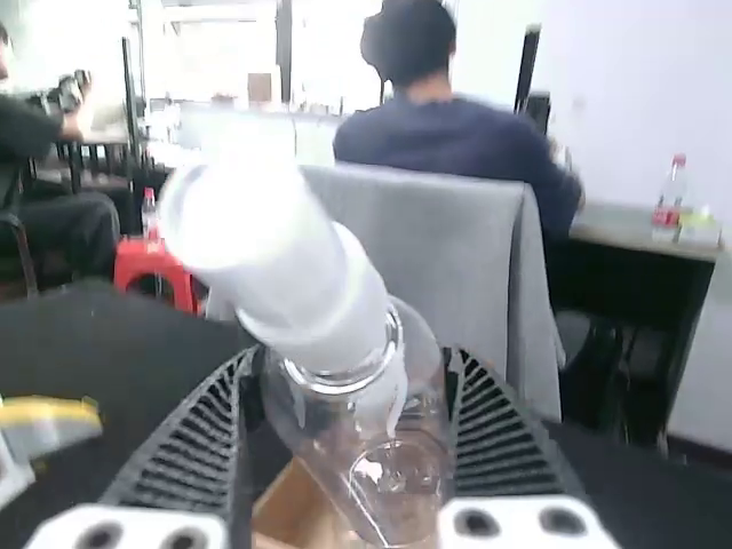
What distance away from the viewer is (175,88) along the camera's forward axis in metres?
2.842

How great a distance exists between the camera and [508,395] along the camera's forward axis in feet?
0.344

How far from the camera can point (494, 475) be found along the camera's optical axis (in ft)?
0.287

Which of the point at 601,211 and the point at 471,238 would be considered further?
the point at 601,211

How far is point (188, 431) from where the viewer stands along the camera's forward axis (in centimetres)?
9.7

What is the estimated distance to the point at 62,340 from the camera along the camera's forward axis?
1.886 ft

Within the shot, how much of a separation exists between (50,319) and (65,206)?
3.894 feet

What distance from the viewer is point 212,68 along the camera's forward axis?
269.6cm

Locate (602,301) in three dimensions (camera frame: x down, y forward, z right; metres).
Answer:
(0.081, 1.362, 0.635)

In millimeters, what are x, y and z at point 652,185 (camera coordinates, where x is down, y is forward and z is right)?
(-267, 1642, 924)

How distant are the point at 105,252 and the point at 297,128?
0.945 m

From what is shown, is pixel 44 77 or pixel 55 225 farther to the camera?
pixel 44 77

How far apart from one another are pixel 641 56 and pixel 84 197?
1823 mm

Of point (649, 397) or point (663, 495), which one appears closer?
point (663, 495)

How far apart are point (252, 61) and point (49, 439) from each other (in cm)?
262.5

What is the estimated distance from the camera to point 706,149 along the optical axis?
1.549 metres

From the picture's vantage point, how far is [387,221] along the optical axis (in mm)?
717

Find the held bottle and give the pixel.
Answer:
[325,344]
